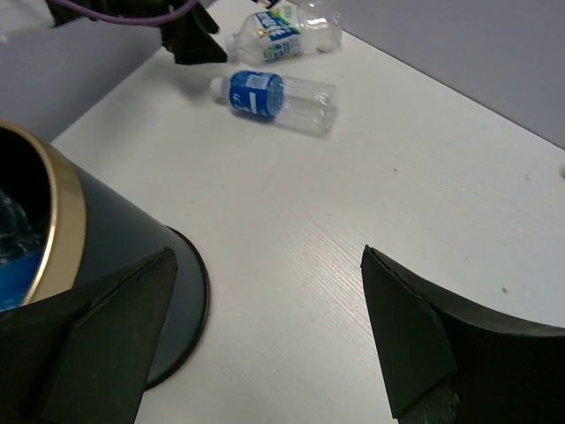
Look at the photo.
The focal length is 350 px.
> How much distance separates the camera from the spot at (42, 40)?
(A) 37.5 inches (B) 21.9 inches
B
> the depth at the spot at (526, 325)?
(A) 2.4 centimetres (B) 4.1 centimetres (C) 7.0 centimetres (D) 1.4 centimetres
C
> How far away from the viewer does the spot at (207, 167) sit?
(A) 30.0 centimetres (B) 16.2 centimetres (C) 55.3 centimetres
C
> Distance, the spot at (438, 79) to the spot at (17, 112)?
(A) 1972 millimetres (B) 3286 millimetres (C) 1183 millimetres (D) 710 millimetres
D
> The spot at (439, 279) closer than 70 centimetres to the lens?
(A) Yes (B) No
A
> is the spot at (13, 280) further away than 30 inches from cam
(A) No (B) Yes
A
